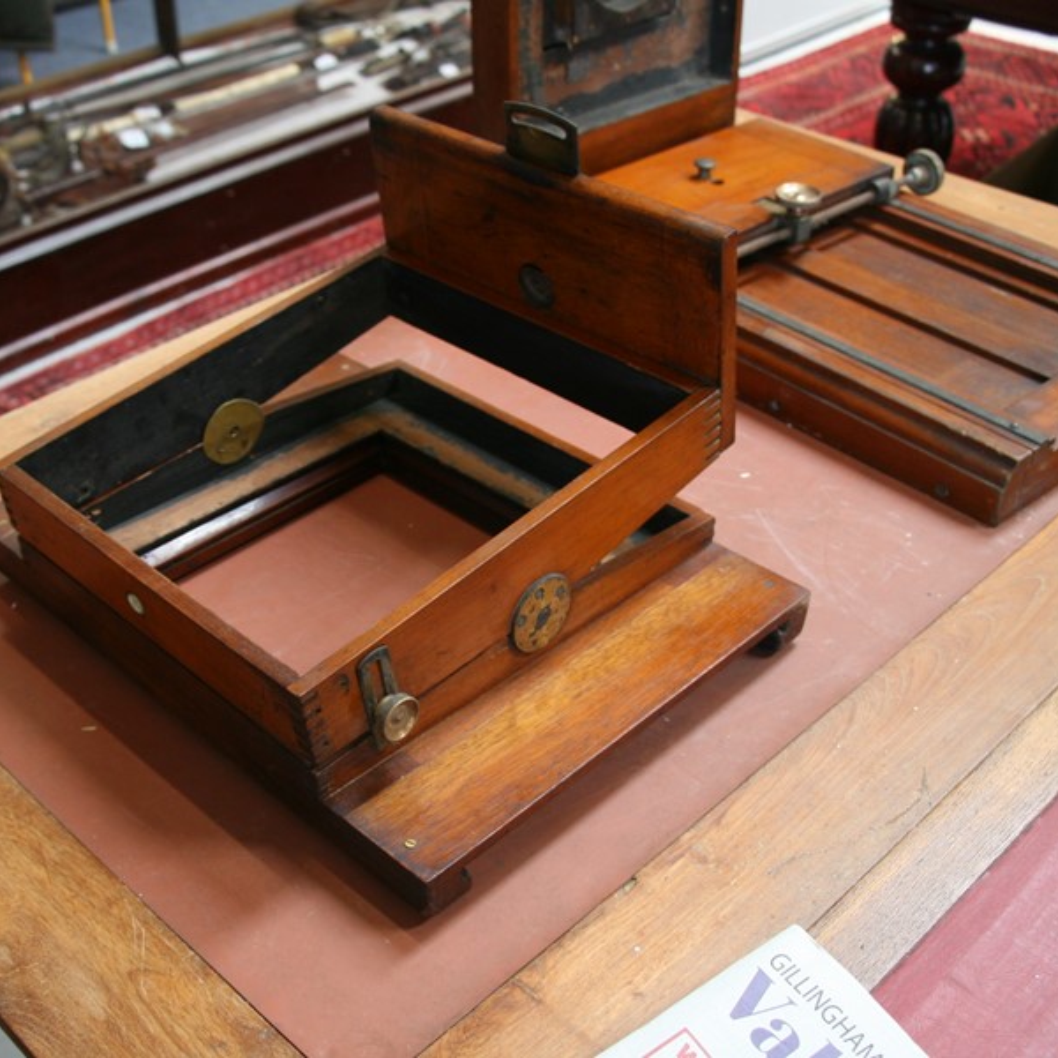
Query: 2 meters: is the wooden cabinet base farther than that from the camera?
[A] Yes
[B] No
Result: A
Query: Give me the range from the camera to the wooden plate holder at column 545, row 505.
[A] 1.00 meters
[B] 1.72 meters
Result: B
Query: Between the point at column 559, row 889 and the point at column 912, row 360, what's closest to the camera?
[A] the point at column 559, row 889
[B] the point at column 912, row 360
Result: A
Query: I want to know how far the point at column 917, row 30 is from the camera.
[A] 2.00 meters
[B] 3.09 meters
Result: B
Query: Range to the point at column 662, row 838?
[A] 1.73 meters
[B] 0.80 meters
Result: A
